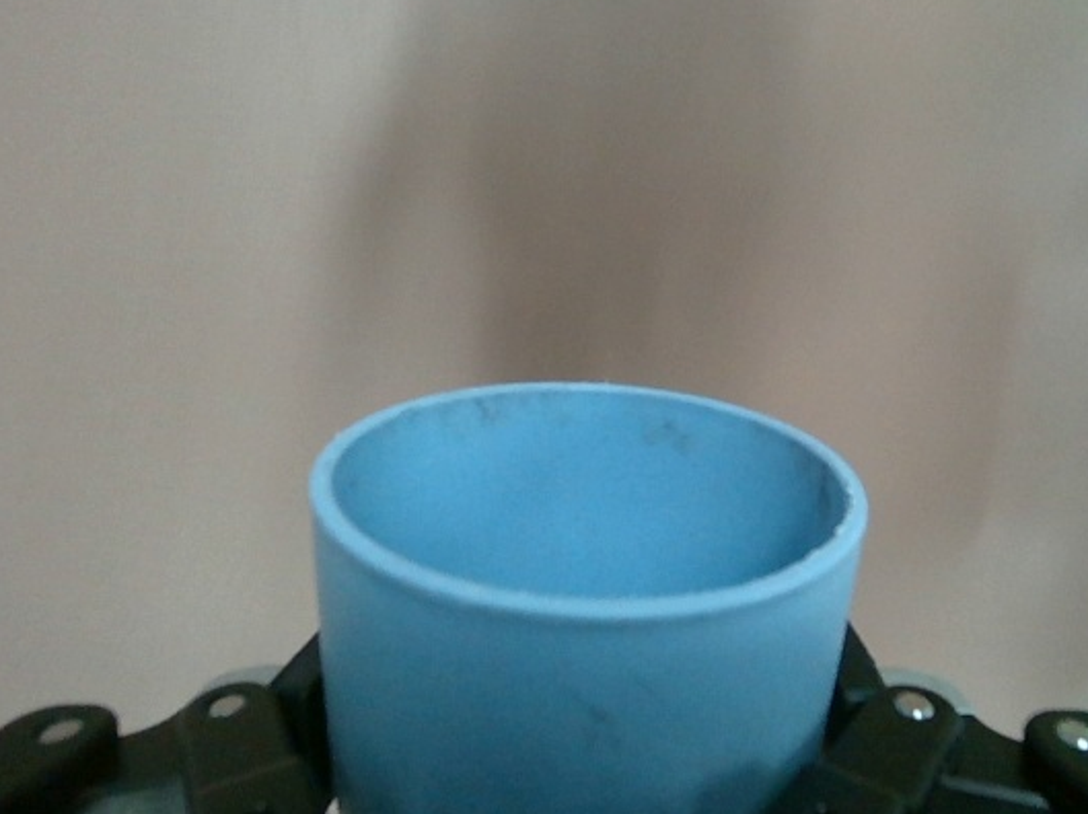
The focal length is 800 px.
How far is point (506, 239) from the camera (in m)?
0.436
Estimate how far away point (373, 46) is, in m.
0.416
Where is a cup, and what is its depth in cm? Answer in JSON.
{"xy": [663, 605], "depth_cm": 8.8}
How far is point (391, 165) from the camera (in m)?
0.420
